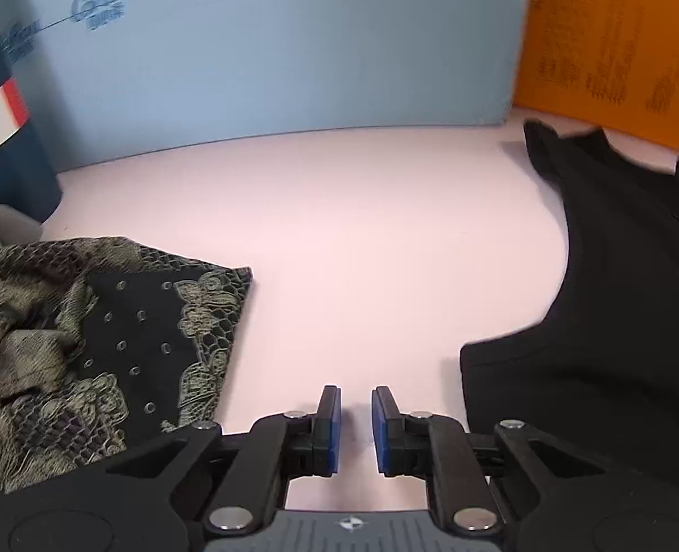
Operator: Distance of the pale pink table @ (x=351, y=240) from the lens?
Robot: Roughly 275 mm from the viewpoint.
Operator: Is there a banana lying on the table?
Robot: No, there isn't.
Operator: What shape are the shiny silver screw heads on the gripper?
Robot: Round
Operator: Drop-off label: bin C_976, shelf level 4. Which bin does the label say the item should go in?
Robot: The item should go in bin C_976.
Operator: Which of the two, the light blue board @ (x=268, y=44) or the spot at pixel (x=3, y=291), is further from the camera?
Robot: That's the light blue board @ (x=268, y=44).
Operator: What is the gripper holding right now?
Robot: The gripper isn't holding anything; its jaws are open and empty.
